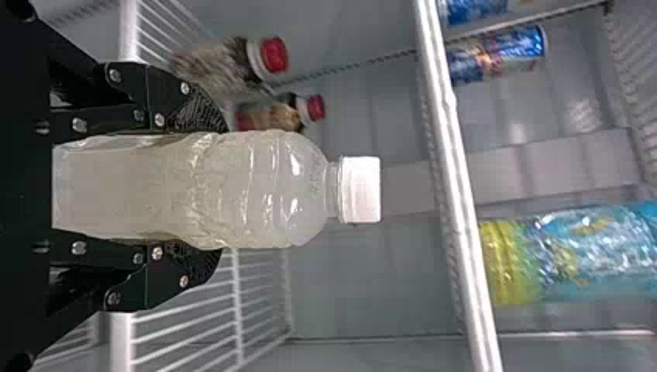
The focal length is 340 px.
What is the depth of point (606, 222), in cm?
23.1
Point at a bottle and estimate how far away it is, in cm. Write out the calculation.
Position in the image: (242, 189)
Opposite edges: (215, 133), (218, 246)
Span in pixels = sqrt((218 - 215)**2 + (246 - 133)**2) = 113 px
Physical span ~ 5.1 cm
Depth = focal length * physical span / span in pixels = 340 * 5.1 / 113 = 15.3 cm
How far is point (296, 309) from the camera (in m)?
0.60
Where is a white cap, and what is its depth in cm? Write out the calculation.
Position in the image: (358, 174)
Opposite edges: (359, 157), (359, 222)
Span in pixels = 222 - 157 = 65 px
Physical span ~ 2.9 cm
Depth = focal length * physical span / span in pixels = 340 * 2.9 / 65 = 15.2 cm
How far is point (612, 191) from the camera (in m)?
0.48
